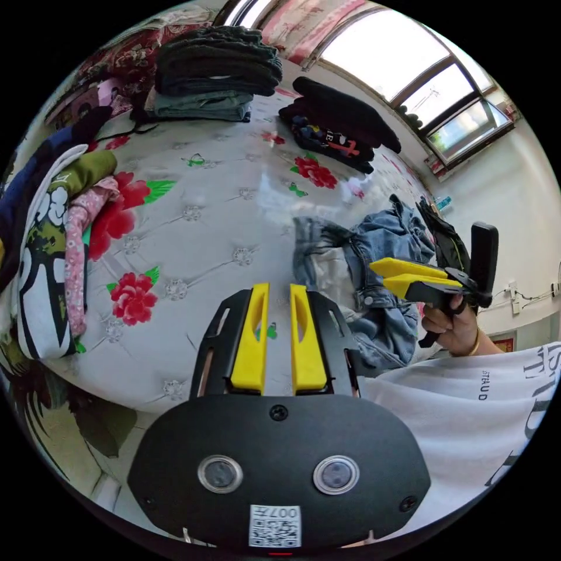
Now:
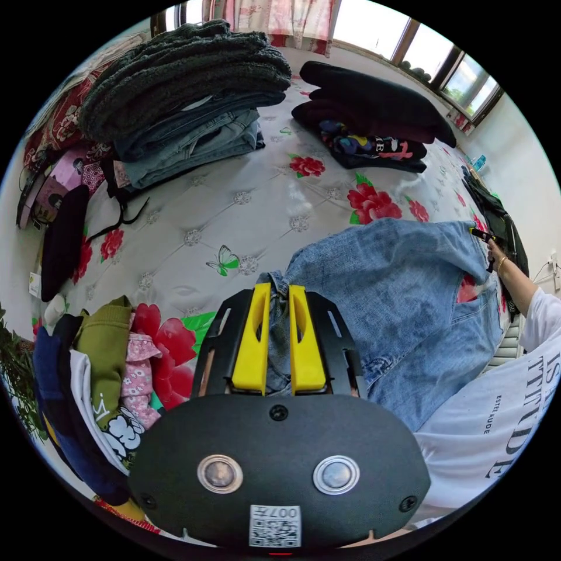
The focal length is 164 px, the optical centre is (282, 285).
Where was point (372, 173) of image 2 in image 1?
[321, 157]
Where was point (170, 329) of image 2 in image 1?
[134, 187]
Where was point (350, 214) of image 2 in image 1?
[292, 166]
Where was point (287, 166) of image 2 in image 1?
[259, 135]
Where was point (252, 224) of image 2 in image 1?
[221, 150]
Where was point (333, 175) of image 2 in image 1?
[289, 147]
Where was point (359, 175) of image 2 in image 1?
[309, 153]
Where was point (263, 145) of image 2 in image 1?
[248, 121]
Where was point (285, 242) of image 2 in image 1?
[239, 162]
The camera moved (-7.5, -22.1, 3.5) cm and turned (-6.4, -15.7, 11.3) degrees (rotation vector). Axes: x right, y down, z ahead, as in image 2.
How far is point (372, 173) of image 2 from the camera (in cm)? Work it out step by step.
In image 1: (321, 157)
Lens distortion: too large to triangulate
Estimated depth ≈ 31.6 cm
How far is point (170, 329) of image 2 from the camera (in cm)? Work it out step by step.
In image 1: (134, 187)
Lens distortion: too large to triangulate
Estimated depth ≈ 21.2 cm
